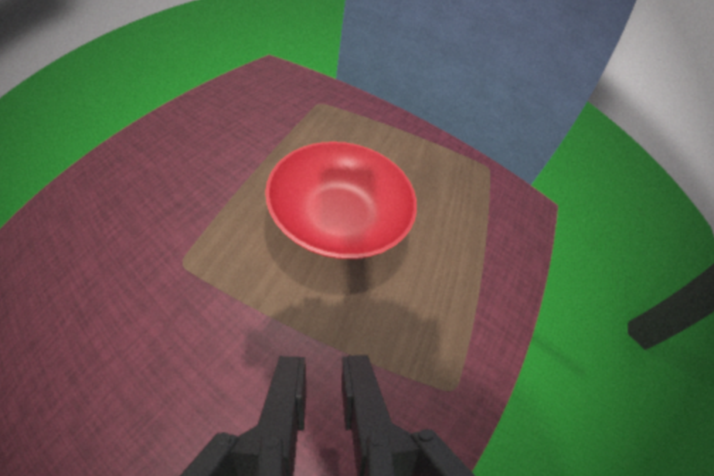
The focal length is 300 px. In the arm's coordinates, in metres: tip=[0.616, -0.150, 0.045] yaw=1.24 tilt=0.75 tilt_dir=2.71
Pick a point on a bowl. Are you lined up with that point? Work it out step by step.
Bowl: at (340, 200)
Spot straight below the gripper: (313, 387)
Offset right in the image ≈ 0.028 m
Offset up in the image ≈ 0.180 m
Image right, in the arm's axes = (cos(yaw), sin(yaw)) = (cos(1.24), sin(1.24)) = (0.325, 0.946)
Image up, in the arm's axes = (-sin(yaw), cos(yaw)) = (-0.946, 0.325)
Move = offset right * image right + offset up * image up = 0.028 * (0.325, 0.946) + 0.180 * (-0.946, 0.325) = (-0.161, 0.085) m
New position = tip + move = (0.616, -0.150) + (-0.161, 0.085) = (0.455, -0.065) m
Distance to move = sqrt((-0.161)^2 + 0.085^2) = 0.182 m
Lined up (within 0.02 m)? 0.182 >= 0.02, so no
